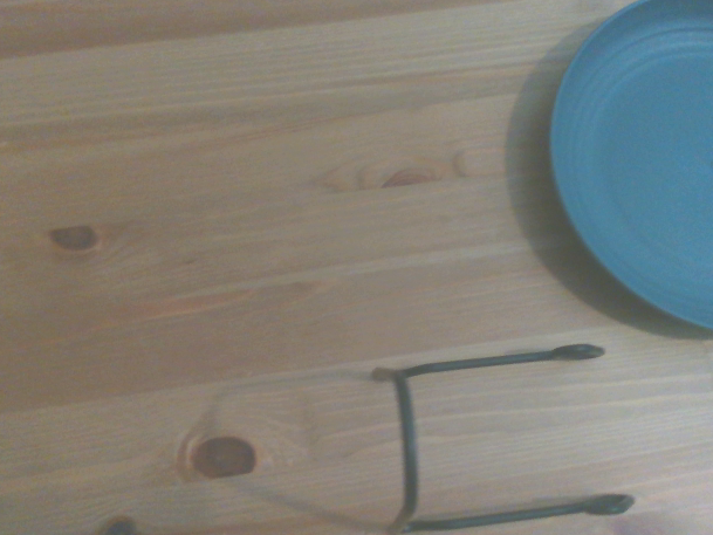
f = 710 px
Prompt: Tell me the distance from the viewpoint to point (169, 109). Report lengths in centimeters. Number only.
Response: 40.5

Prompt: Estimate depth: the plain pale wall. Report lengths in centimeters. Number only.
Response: can't see any plain pale wall

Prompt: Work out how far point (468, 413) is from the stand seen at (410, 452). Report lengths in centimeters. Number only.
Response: 3.6

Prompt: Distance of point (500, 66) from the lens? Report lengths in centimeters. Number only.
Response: 41.5

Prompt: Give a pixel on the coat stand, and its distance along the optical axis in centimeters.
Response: not in frame

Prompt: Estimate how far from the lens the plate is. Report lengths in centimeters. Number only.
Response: 39.7

